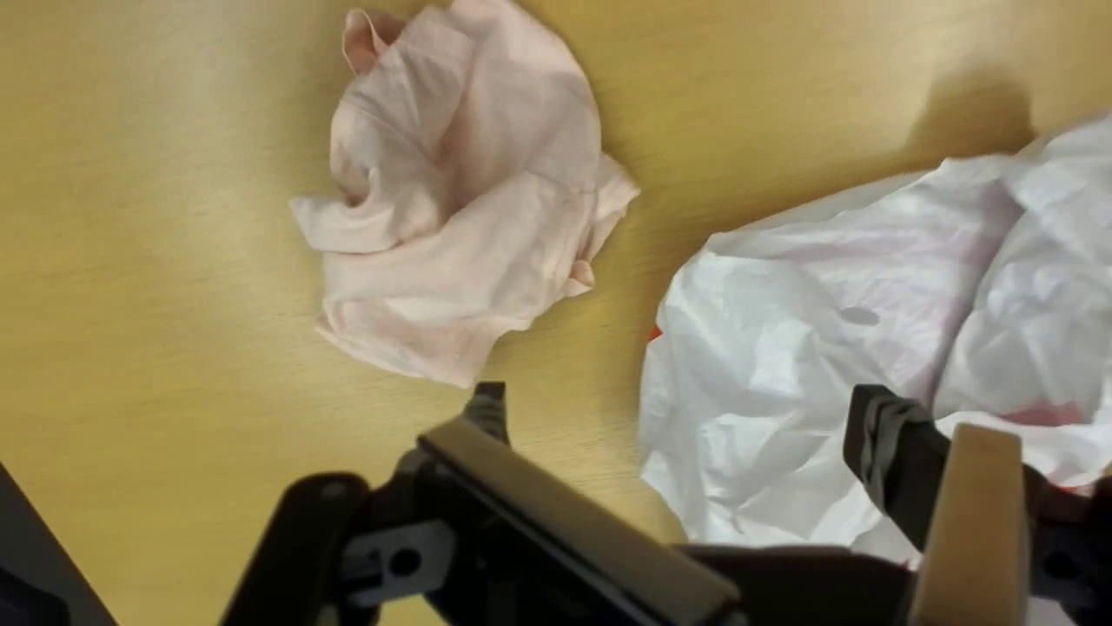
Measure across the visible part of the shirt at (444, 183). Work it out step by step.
Real size ≈ 18.8 cm
Edge pixels: (329, 149), (609, 233)
Size in the image = √((609 − 329)² + (233 − 149)²) = 292 px
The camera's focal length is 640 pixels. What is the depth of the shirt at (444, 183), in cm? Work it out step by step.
Distance = focal length × real size / size in the image = 640 × 18.8 / 292 = 41.2 cm
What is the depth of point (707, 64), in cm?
37.3
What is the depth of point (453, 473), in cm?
10.7
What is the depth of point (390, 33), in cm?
38.1
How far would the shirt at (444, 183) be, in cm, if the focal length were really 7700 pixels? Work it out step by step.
Distance = focal length × real size / size in the image = 7700 × 18.8 / 292 = 495.8 cm
